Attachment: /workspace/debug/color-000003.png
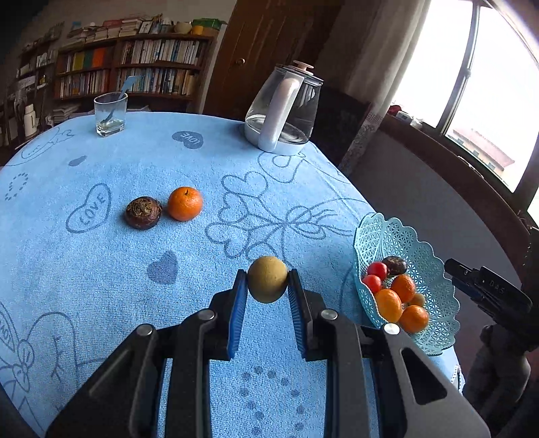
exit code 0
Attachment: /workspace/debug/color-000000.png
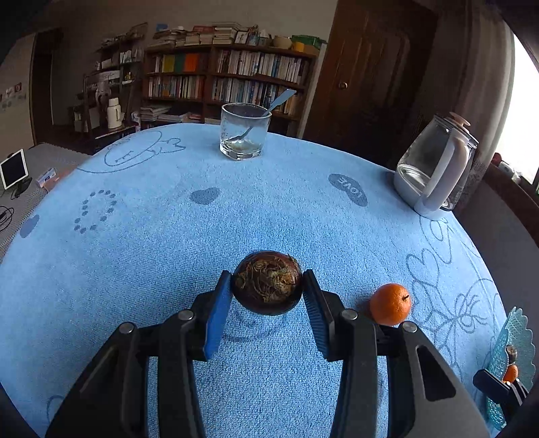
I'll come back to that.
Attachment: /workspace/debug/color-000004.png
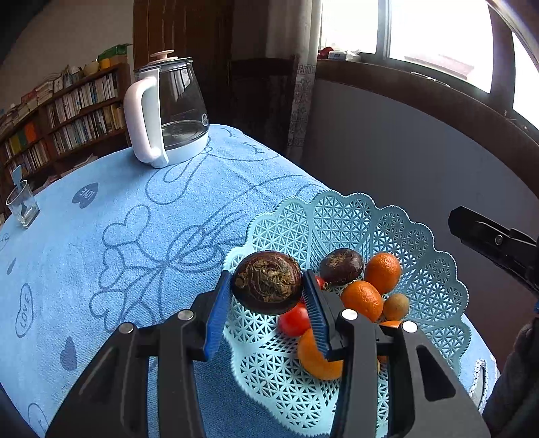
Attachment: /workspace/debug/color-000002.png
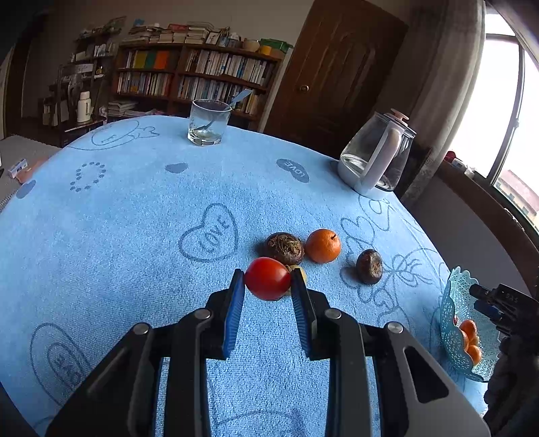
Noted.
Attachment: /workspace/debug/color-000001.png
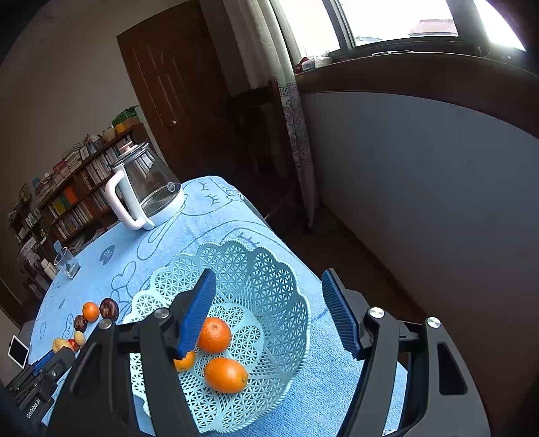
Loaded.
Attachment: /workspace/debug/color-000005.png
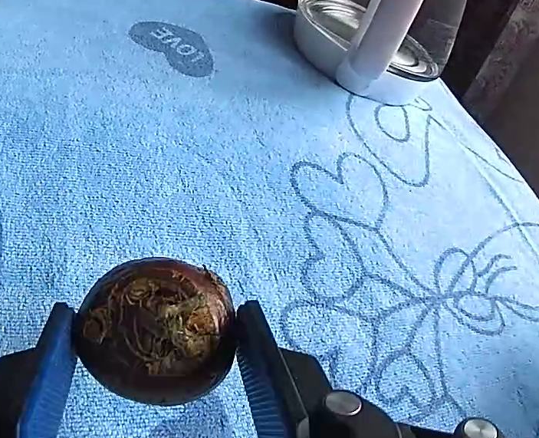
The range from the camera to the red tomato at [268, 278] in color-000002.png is eleven centimetres.
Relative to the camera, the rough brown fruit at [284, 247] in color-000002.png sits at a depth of twenty centimetres.
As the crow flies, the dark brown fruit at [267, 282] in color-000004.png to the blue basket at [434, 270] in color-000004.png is eighteen centimetres.
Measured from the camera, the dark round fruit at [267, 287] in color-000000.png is eleven centimetres away.
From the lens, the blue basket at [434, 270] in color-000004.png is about fifteen centimetres away.
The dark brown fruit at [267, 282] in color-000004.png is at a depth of eleven centimetres.
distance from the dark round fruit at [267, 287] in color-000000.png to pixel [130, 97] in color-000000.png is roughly two hundred thirty centimetres
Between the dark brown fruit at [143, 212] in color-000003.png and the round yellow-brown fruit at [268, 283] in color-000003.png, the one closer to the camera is the round yellow-brown fruit.
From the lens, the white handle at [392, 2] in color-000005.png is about thirty centimetres away.
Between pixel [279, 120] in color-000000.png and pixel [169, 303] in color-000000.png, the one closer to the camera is pixel [169, 303] in color-000000.png.
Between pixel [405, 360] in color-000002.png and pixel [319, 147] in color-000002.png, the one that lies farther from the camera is pixel [319, 147] in color-000002.png.
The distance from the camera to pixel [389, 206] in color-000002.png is forty-three centimetres.
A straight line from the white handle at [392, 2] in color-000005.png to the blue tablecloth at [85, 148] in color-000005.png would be twenty-three centimetres long.
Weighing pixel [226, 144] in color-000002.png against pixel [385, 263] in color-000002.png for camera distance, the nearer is pixel [385, 263] in color-000002.png.
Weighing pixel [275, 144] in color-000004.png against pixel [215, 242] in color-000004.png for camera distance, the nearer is pixel [215, 242] in color-000004.png.
